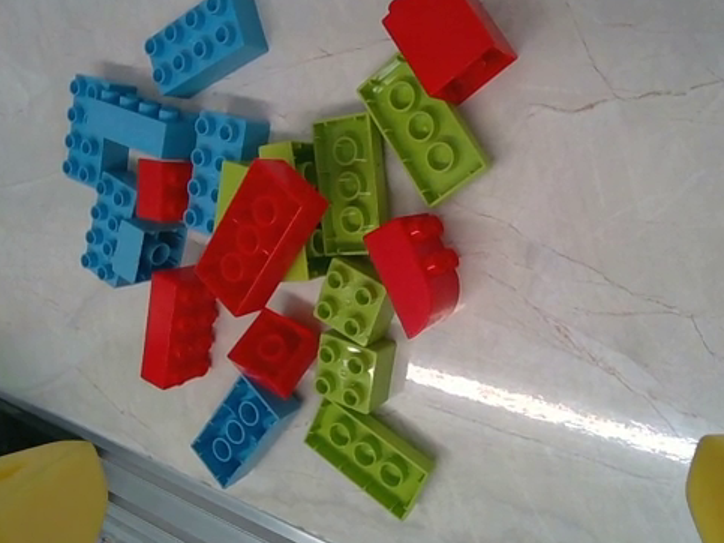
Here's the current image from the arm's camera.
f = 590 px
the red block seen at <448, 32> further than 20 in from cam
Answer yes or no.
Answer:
no
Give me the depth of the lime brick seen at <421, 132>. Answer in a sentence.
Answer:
The camera is 10.0 in from the lime brick seen at <421, 132>.
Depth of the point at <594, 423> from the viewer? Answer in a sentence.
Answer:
I'd say 9.5 in.
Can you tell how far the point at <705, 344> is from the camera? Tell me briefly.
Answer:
8.5 in or so.
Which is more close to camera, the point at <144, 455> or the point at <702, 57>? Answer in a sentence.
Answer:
It's the point at <702, 57>.
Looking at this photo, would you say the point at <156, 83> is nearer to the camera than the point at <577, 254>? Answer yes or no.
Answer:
no
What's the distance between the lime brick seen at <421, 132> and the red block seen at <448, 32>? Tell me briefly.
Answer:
approx 1.9 in
